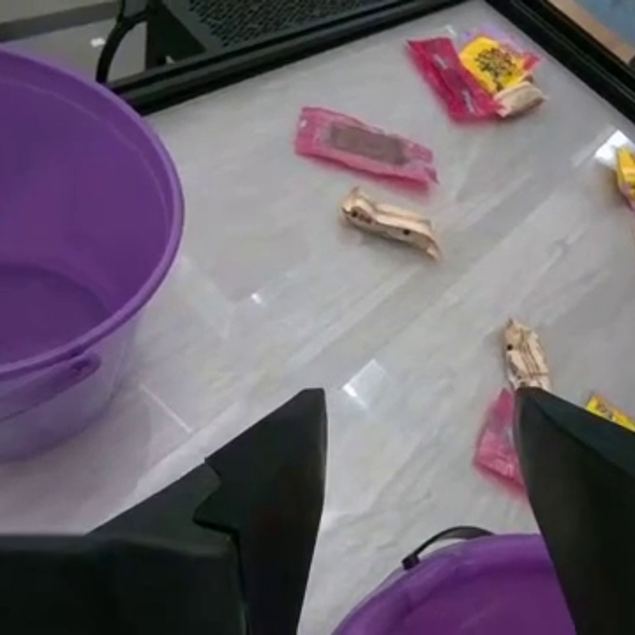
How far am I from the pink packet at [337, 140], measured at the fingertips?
Approximately 36.3 cm
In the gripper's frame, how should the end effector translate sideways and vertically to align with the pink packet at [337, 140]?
3.4 cm left, 3.8 cm up
